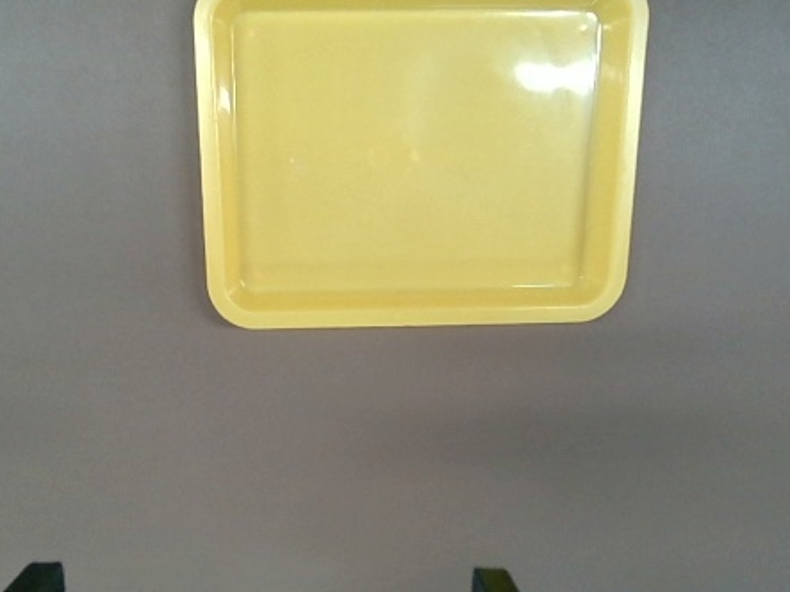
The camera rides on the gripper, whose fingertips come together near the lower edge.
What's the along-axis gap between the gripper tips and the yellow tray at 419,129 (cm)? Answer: 40.2 centimetres along the approach axis.
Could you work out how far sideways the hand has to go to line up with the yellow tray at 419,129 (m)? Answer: That's 0.093 metres right.
